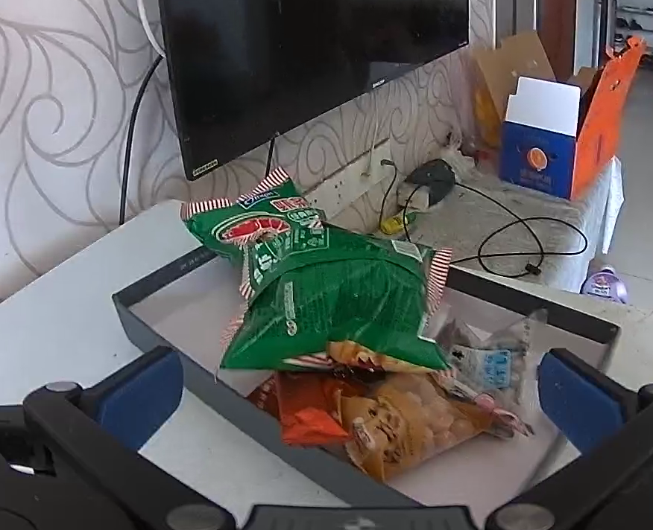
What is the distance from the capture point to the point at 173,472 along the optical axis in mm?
301

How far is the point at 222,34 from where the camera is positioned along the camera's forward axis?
644mm

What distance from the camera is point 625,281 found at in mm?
1824

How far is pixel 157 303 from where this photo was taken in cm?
41.4

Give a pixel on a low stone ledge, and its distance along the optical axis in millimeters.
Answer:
[469, 223], 1243 millimeters

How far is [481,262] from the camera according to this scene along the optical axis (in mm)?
1112

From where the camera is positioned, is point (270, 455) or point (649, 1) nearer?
point (270, 455)

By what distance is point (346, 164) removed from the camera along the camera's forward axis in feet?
3.64

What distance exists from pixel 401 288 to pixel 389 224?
966mm

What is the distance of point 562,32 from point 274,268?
9.670ft

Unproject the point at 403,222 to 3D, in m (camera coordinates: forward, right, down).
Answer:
(1.243, 0.173, -0.096)

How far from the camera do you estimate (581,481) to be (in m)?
0.07

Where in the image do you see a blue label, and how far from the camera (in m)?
(494,368), 0.311 m

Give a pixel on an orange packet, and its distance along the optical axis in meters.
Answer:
[308,405], 0.277 meters

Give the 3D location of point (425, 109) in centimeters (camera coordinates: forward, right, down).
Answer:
(137.3, 25.1, -39.7)

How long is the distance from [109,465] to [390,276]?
227 mm

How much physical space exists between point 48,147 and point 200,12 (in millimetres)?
240

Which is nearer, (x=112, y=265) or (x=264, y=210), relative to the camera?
(x=264, y=210)

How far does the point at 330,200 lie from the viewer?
1090mm

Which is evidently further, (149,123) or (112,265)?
(149,123)

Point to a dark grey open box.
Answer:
(144,312)
